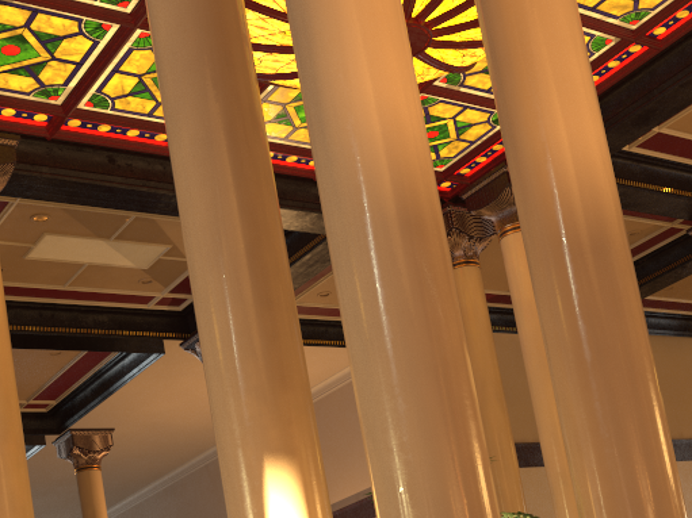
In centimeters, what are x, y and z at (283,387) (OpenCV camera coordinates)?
(-21, 43, 399)

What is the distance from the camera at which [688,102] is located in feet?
34.7

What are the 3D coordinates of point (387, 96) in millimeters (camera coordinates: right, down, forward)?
(121, -456, 3596)

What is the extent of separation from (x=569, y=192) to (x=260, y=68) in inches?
205

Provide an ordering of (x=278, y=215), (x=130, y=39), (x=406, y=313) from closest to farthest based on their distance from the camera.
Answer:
(x=406, y=313)
(x=278, y=215)
(x=130, y=39)

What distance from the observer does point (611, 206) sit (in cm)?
401

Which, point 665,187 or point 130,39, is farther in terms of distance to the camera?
point 665,187

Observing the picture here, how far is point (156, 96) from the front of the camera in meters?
9.72

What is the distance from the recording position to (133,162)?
10443 mm

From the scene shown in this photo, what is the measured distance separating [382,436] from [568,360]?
34.1 inches

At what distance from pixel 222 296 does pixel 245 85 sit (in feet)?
2.62

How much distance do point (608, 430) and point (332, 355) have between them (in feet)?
44.2

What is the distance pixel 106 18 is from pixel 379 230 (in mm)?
5650

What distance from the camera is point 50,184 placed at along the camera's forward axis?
398 inches

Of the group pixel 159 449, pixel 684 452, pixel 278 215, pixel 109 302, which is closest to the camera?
pixel 278 215

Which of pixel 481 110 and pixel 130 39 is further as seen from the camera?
pixel 481 110

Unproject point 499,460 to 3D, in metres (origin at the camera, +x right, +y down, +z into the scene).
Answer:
(1.47, 1.89, 11.05)

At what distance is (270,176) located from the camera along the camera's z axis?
4370 mm

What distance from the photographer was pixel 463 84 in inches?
405

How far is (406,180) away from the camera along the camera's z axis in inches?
138

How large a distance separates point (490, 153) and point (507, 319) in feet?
16.3

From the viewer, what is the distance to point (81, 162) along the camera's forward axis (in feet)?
33.4
